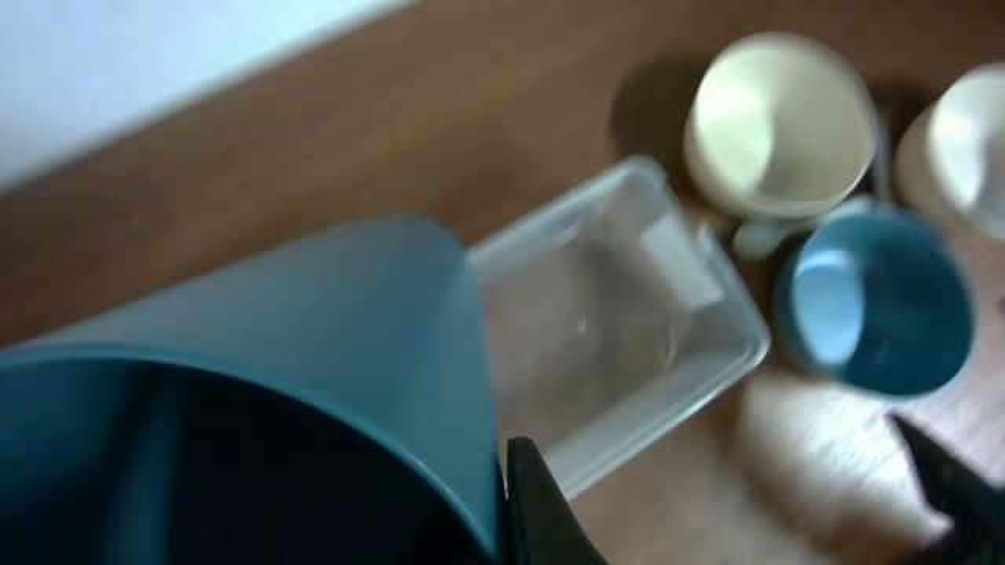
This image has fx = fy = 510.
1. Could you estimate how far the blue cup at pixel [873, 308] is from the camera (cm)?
49.8 centimetres
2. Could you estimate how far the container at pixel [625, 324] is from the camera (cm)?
48.3 centimetres
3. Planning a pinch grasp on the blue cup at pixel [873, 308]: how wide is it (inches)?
6.9 inches
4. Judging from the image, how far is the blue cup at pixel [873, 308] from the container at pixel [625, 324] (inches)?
9.9 inches
